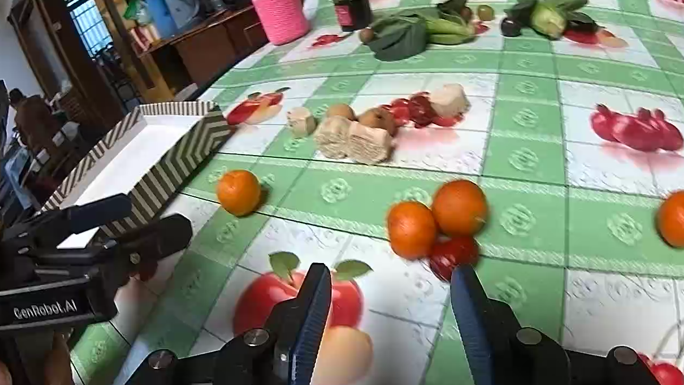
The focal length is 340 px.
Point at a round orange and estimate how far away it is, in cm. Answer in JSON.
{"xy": [458, 208], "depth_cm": 16.9}
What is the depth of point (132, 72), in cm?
177.3
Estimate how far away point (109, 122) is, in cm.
269.6
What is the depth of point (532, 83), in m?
0.279
